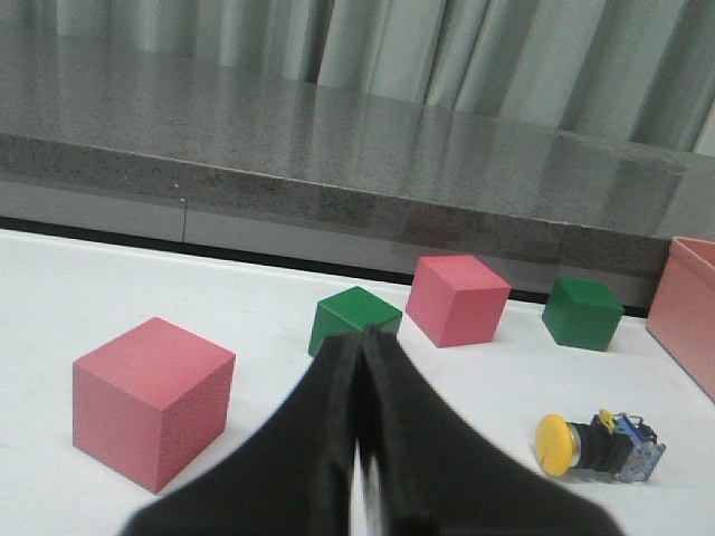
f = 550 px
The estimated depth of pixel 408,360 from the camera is 4.2 inches.
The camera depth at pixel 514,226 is 21.3 inches.
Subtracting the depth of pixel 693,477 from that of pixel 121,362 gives -3.5 inches.
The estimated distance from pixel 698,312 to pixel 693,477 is 6.7 inches.
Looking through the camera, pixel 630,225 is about 23.0 inches away.
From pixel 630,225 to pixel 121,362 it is 20.1 inches.
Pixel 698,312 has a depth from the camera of 19.8 inches.
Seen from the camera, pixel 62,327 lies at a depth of 16.1 inches.
